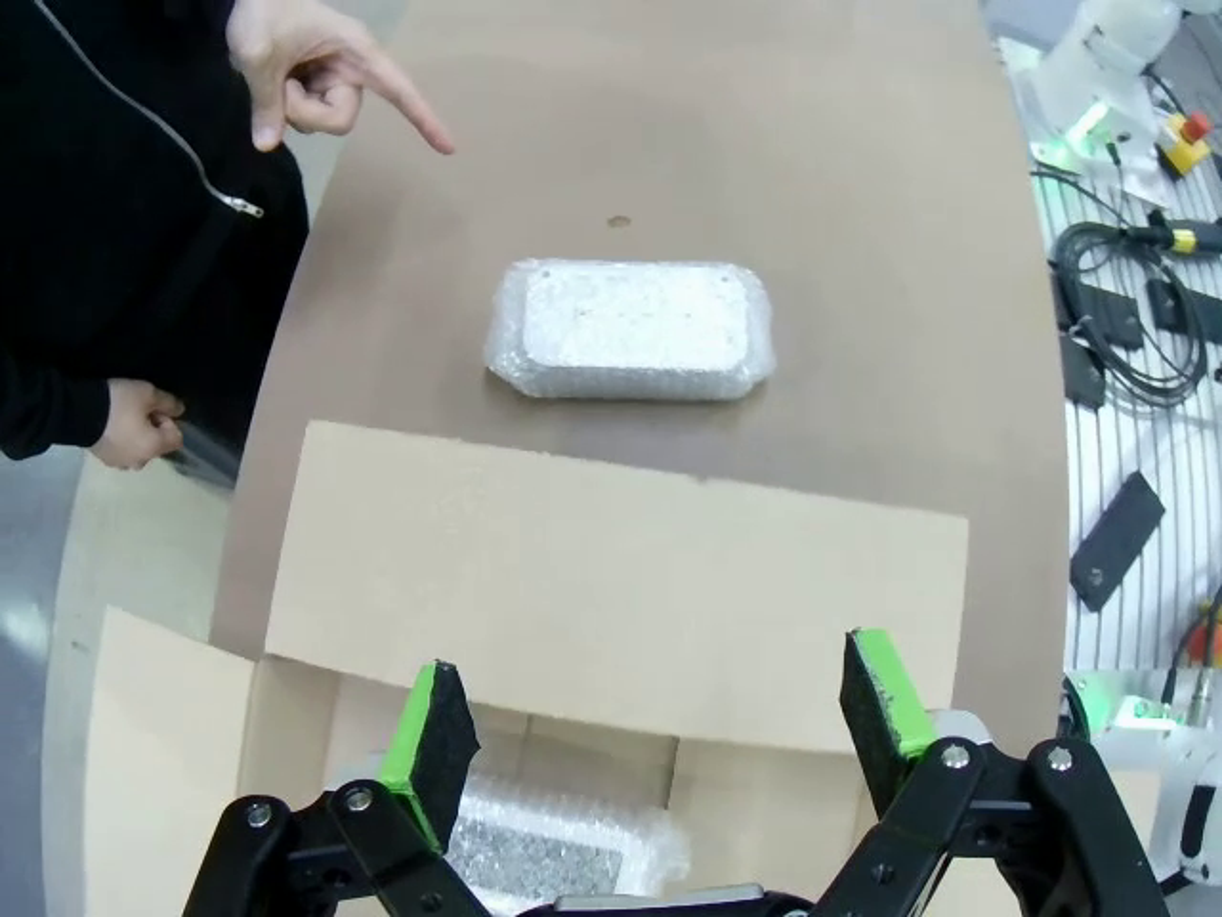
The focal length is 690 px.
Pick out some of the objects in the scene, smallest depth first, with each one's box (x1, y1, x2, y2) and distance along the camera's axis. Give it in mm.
- open cardboard box: [86, 424, 966, 917]; 307 mm
- bubble wrapped package: [447, 776, 689, 915]; 334 mm
- bubble wrapped package: [485, 260, 775, 401]; 406 mm
- black rectangular plate: [1069, 472, 1165, 611]; 546 mm
- black rectangular plate: [1060, 334, 1106, 411]; 592 mm
- black rectangular plate: [1052, 273, 1144, 350]; 609 mm
- coiled black cable: [1054, 222, 1209, 409]; 638 mm

